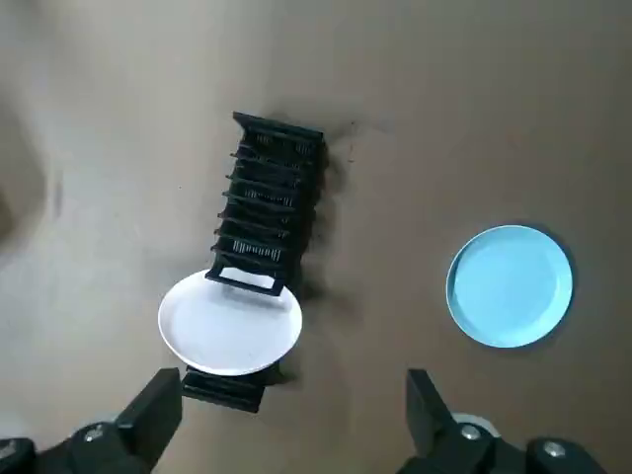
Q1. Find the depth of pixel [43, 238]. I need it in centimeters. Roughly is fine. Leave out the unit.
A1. 59

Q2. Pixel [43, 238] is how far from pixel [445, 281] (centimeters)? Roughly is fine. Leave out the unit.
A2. 63

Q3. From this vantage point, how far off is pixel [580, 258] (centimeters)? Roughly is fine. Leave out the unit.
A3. 57

